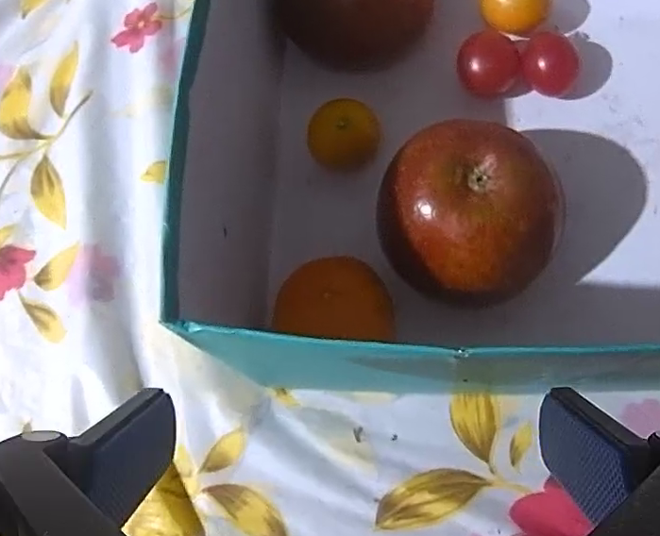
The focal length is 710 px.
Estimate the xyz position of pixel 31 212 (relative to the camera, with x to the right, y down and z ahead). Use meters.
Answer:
(-0.148, -0.026, 0.327)

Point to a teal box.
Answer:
[589,357]

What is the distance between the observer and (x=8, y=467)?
0.290 ft

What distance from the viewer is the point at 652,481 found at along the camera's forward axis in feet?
0.279

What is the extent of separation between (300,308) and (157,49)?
6.64 inches

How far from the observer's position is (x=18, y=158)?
33.8 centimetres

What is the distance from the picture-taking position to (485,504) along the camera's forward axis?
0.262m

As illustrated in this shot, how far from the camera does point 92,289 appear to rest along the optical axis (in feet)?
1.002

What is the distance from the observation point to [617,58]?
306 millimetres

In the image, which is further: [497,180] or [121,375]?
[121,375]

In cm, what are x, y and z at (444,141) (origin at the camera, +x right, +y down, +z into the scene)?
(4.0, -4.5, 24.6)

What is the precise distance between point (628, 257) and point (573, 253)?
2.4 cm

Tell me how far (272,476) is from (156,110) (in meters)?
0.178

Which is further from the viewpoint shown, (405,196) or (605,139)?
(605,139)

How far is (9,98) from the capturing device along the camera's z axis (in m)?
0.351

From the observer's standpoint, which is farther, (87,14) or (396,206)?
(87,14)

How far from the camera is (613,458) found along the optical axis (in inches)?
4.11

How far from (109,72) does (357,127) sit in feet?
0.475
